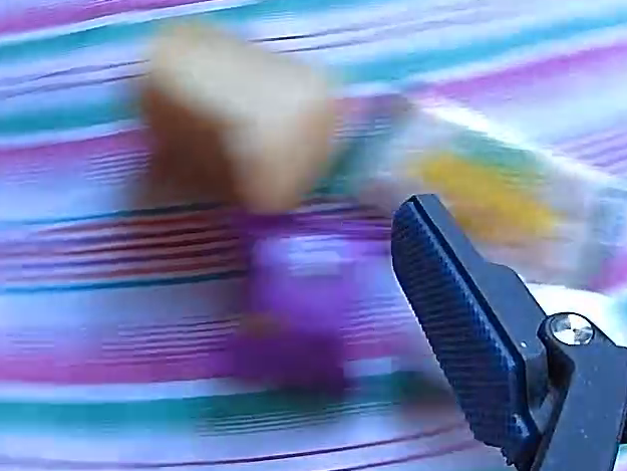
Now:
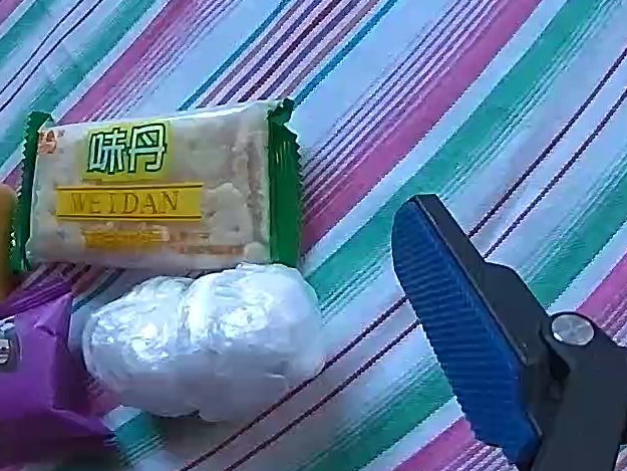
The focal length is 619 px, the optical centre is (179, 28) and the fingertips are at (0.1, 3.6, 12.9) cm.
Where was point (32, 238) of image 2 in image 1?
[358, 174]
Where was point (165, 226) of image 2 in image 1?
[501, 228]
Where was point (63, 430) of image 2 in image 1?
[325, 360]
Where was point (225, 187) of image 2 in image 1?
[567, 226]
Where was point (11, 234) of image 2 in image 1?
[327, 156]
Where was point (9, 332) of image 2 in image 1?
[339, 251]
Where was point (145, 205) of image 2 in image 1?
[491, 205]
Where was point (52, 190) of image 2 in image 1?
[403, 149]
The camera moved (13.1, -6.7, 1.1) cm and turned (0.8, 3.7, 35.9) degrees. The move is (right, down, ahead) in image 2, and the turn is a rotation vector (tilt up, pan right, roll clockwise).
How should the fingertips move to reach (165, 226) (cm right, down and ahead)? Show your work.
Same point in image 1: (501, 228)
Lens distortion: too large to triangulate
Depth ≈ 18.3 cm
Right of the camera ≈ -0.4 cm
Down from the camera ≈ 6.1 cm
Offset = (right, down, depth) - fingertips = (-0.4, 6.1, 18.3) - (0.1, 3.6, 12.9) = (-0.5, 2.5, 5.4) cm
Between the fingers? no
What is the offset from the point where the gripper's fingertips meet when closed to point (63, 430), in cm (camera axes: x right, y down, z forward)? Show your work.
Same point in image 1: (325, 360)
Lens distortion: too large to triangulate
Depth ≈ 16.6 cm
Right of the camera ≈ -3.7 cm
Down from the camera ≈ 12.9 cm
Offset = (right, down, depth) - fingertips = (-3.7, 12.9, 16.6) - (0.1, 3.6, 12.9) = (-3.8, 9.3, 3.7) cm
Between the fingers? no
